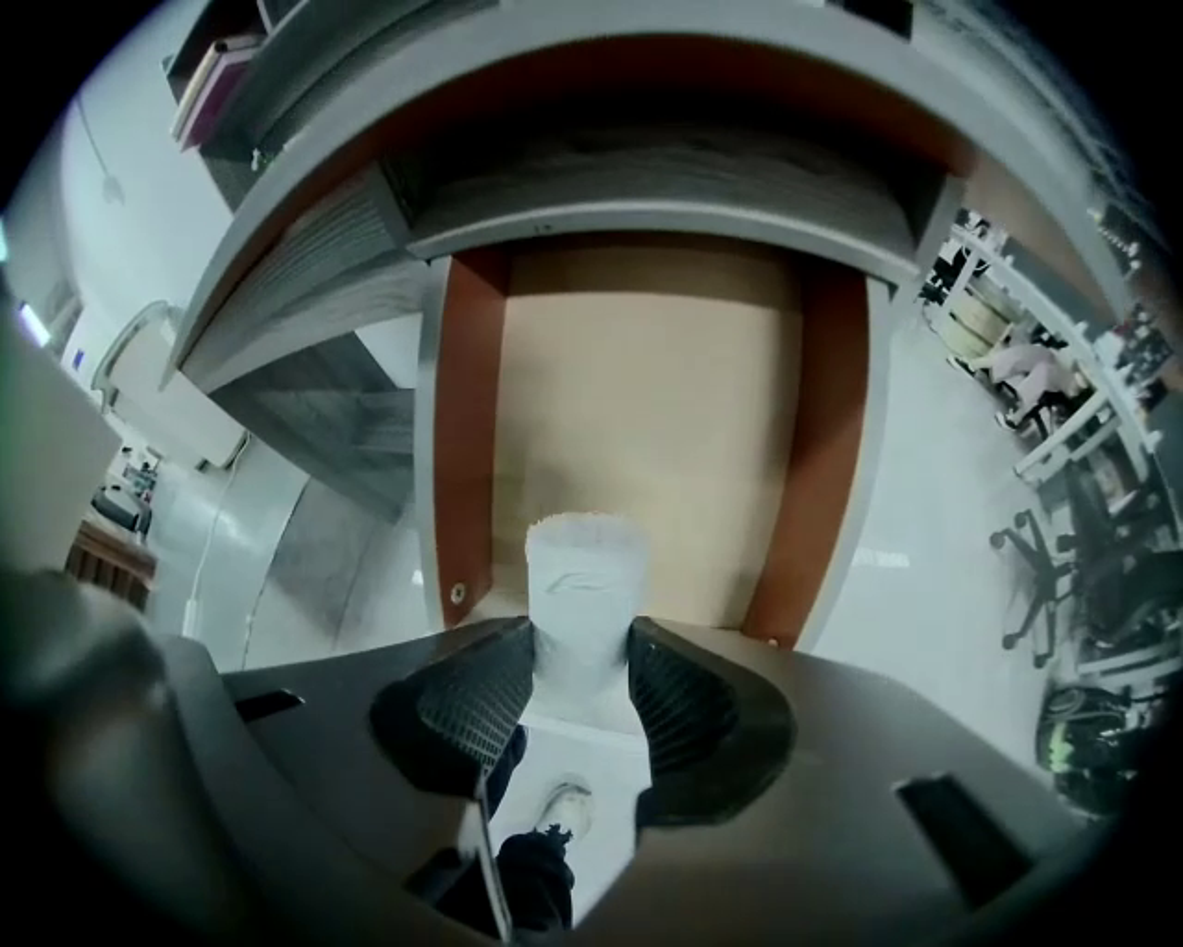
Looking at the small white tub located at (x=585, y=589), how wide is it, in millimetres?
40 millimetres
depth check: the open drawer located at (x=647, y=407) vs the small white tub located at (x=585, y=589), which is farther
the open drawer
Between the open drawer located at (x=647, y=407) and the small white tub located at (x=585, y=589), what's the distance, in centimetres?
9.7 centimetres
